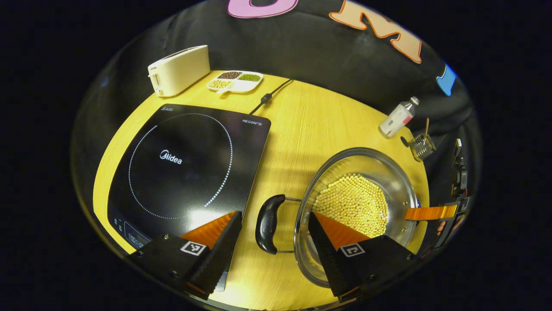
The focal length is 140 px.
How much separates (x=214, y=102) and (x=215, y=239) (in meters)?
0.347

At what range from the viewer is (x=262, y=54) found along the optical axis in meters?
0.351

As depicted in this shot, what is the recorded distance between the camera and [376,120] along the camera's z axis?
0.383 metres

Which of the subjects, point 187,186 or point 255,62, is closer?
point 187,186

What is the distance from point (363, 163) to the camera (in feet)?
0.686

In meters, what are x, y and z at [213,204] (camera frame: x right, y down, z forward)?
(-0.078, 0.064, 0.151)

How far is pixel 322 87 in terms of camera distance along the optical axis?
0.429 meters

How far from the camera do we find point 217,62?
0.391 m

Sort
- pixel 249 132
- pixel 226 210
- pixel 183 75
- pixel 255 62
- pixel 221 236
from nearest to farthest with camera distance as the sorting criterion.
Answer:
pixel 221 236, pixel 226 210, pixel 249 132, pixel 183 75, pixel 255 62

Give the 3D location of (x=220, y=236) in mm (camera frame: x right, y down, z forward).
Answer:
(-46, 73, 90)

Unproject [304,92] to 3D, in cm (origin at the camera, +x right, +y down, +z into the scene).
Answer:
(9.0, -23.8, 38.5)

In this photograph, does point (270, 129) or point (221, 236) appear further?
point (270, 129)

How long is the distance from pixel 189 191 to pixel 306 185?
18.3cm

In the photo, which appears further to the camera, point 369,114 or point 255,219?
point 369,114

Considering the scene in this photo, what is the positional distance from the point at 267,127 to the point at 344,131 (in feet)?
0.696

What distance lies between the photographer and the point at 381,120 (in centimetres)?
39.4

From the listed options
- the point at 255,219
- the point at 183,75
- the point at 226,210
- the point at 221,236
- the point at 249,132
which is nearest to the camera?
the point at 221,236

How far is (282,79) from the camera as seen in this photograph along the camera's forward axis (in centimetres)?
41.3

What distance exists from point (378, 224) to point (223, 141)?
1.101 ft

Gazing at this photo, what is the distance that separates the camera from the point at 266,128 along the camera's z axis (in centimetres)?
22.6

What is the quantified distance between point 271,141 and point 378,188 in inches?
9.79

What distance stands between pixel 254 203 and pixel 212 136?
0.135 metres

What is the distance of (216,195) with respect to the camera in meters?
0.157
